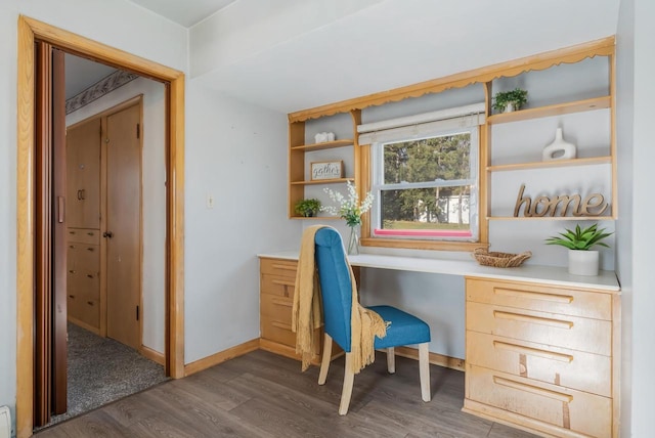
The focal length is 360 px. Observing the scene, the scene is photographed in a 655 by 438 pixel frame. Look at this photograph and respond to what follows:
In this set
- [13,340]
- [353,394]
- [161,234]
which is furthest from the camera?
[161,234]

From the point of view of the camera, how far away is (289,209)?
11.0ft

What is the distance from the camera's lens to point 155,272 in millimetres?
2773

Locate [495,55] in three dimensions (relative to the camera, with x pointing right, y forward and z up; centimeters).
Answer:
(98, 212, 95)

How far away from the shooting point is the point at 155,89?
9.00ft

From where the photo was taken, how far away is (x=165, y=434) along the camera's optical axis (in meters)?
1.83

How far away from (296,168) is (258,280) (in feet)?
3.59

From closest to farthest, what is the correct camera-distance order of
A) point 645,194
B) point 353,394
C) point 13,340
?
point 645,194 → point 13,340 → point 353,394

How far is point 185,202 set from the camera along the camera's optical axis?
253 centimetres

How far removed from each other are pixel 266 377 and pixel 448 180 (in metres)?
1.90

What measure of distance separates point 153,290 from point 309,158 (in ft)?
5.78

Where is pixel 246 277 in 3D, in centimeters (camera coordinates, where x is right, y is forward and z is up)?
(-66, 296, -48)

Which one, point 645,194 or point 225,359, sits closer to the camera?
point 645,194

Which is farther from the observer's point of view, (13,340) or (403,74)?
(403,74)

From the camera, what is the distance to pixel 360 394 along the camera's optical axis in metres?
2.24

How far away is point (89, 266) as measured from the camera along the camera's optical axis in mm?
3475

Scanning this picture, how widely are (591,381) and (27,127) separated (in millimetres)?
2955

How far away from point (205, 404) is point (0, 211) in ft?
4.75

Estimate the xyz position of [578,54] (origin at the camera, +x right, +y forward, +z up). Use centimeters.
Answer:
(137, 200, 90)

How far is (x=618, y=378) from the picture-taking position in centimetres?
163

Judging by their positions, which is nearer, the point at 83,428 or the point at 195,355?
the point at 83,428

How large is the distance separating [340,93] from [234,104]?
2.75ft

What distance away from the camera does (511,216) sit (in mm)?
2398
